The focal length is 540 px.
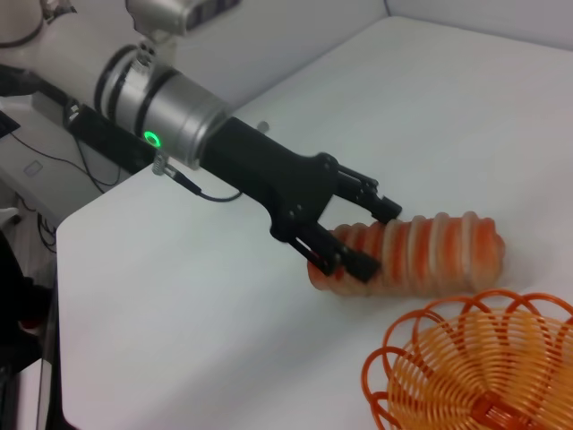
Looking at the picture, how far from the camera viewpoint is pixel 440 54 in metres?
0.673

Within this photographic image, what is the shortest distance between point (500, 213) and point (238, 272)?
24.0 cm

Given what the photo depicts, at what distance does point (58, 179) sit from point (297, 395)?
1.380 meters

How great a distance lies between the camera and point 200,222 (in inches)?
24.53

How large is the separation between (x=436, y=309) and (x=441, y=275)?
28 millimetres

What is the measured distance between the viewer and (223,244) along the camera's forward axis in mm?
569

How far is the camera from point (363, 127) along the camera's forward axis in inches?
24.38

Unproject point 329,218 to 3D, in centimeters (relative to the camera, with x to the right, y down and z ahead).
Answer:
(3.5, 0.2, 51.9)

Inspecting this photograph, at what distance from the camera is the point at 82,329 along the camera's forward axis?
0.566 metres

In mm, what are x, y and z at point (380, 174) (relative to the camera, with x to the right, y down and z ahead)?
(87, -41, 534)

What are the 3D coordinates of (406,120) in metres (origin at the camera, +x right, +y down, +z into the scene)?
(0.124, -0.104, 0.589)

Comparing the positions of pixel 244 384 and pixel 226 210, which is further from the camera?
pixel 226 210

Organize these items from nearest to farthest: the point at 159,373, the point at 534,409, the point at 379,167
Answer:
the point at 534,409, the point at 159,373, the point at 379,167

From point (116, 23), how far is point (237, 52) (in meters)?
0.171

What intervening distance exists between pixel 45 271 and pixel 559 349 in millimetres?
2111

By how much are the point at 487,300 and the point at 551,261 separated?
1.98 inches

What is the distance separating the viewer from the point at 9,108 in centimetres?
143.6

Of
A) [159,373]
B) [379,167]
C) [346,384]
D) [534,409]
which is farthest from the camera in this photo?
[379,167]

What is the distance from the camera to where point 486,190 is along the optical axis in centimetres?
44.8

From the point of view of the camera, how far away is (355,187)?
0.406m

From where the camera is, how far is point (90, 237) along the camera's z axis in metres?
0.726

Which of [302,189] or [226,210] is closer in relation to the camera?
[302,189]

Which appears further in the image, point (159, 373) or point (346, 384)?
point (159, 373)
